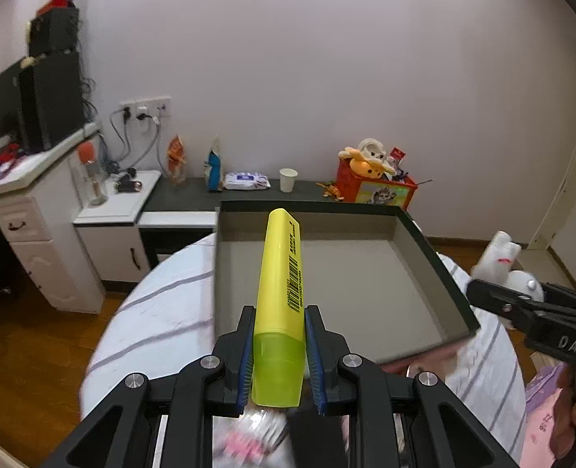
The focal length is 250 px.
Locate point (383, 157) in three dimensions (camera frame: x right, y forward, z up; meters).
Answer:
(0.390, 0.944, 0.315)

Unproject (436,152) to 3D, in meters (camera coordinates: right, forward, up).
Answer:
(0.834, 1.193, 0.466)

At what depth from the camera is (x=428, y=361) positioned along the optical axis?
8.03 inches

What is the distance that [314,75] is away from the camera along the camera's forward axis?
0.908 metres

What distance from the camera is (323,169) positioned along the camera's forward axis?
3.942ft

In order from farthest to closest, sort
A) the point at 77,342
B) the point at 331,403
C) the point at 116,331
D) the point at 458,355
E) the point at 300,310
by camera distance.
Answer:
the point at 77,342 → the point at 458,355 → the point at 116,331 → the point at 300,310 → the point at 331,403

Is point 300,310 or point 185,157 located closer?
point 300,310

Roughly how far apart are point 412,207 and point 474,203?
1.946 feet

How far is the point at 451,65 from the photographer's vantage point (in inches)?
34.10

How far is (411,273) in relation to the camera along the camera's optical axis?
1.130 feet

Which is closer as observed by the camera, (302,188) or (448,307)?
(448,307)

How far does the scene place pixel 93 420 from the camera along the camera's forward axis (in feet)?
0.124

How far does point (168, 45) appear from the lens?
2.366ft

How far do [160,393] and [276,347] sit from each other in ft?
0.160

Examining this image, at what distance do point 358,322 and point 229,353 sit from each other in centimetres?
22.7

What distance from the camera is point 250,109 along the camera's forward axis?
969 millimetres

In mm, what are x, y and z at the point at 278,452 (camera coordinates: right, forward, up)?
(-5, 141, -169)

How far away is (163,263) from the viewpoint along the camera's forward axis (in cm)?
30.7

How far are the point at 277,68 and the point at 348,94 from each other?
0.329m

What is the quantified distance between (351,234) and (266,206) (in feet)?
0.461

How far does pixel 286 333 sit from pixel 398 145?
1299 mm

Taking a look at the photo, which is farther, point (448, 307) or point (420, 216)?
point (420, 216)

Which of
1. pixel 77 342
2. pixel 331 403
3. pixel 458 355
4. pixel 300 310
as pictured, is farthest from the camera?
pixel 77 342
